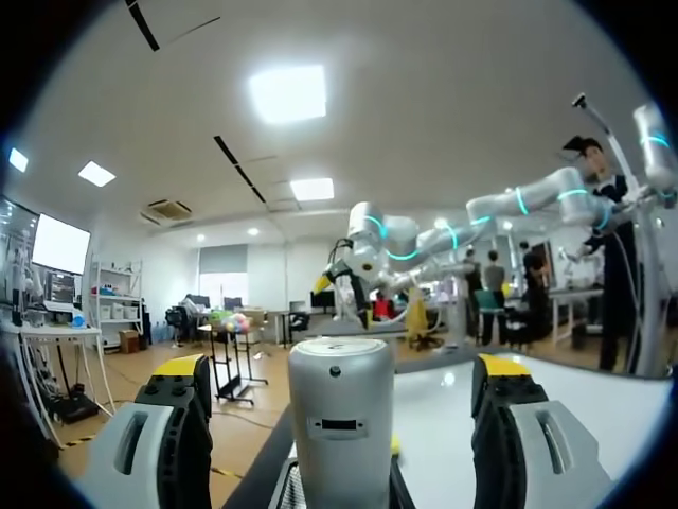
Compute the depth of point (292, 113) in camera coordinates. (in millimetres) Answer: Approximately 1644 millimetres.
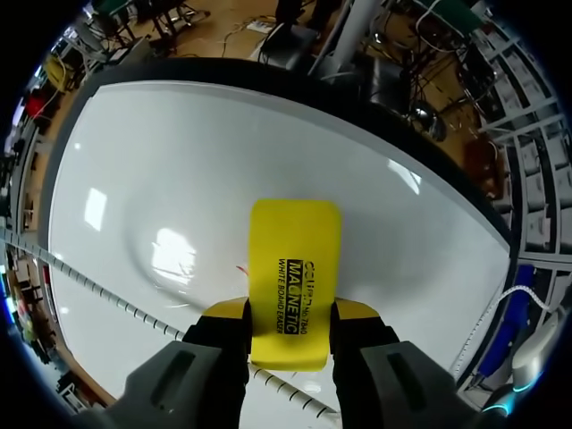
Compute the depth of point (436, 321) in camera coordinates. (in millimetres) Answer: Approximately 154 millimetres.
